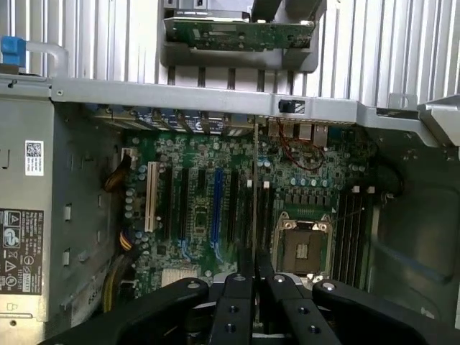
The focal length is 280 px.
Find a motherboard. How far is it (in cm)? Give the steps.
Pixel: (192, 186)
Opposite edges: (124, 214), (339, 208)
Size in the image = √((339 - 124)² + (214 - 208)²) = 215 px
True size ≈ 27.5 cm
Depth = focal length × true size / size in the image = 280 × 27.5 / 215 = 35.8 cm
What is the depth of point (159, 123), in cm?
28.4
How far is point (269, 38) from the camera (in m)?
0.319
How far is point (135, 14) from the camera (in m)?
0.362
